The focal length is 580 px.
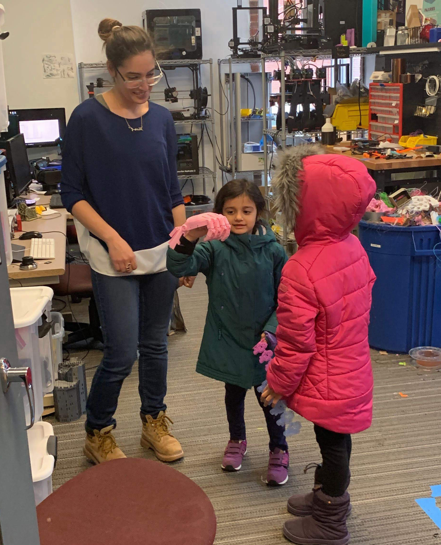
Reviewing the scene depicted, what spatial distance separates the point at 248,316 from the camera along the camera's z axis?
74.0 inches

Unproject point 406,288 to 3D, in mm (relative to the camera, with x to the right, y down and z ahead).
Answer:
(951, 79, 2959)

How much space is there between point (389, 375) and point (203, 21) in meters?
4.01

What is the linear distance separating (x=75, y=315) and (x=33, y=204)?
771 millimetres

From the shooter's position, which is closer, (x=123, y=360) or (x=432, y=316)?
(x=123, y=360)

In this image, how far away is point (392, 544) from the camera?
1749 millimetres

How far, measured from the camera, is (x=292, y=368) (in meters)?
1.54

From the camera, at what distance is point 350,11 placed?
14.5ft

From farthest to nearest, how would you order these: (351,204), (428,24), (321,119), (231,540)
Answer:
(321,119)
(428,24)
(231,540)
(351,204)

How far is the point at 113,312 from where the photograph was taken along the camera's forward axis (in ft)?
6.13

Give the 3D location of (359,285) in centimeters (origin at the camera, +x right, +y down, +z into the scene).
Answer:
(38, 4, 158)

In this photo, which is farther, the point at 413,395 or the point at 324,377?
the point at 413,395

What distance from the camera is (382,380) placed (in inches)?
111

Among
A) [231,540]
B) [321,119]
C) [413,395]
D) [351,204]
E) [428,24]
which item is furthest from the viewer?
[321,119]

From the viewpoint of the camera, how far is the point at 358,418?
1582mm

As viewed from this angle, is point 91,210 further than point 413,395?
No

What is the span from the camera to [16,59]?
4926mm

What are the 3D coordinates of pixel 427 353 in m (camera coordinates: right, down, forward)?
(1.07, 0.42, 2.99)

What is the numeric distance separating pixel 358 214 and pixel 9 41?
4337mm

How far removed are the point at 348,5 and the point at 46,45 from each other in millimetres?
2519

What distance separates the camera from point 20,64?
4934 mm

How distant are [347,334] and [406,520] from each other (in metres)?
0.74

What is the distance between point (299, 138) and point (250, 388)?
12.8 ft
